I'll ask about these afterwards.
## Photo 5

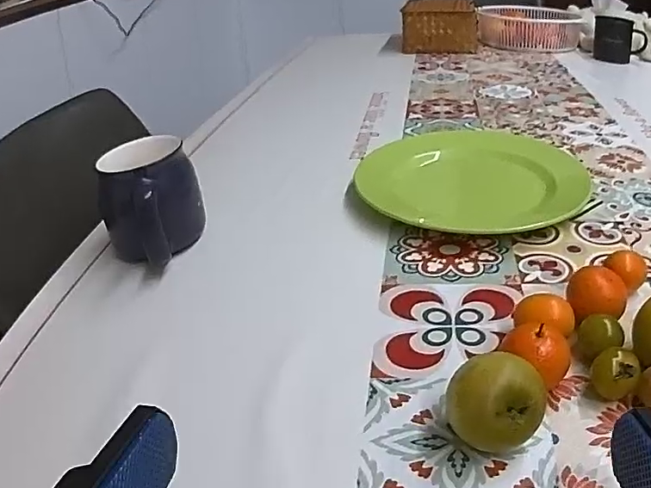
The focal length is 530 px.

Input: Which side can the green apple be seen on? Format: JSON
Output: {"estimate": "right"}
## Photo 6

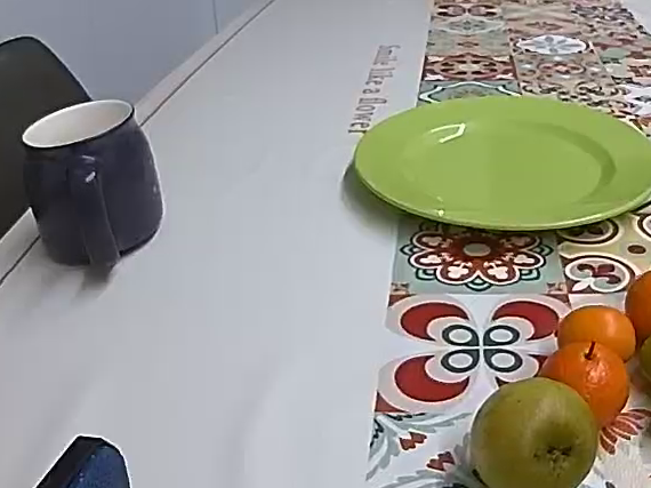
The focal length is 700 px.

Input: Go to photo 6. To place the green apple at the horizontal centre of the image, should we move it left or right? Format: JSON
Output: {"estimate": "left"}
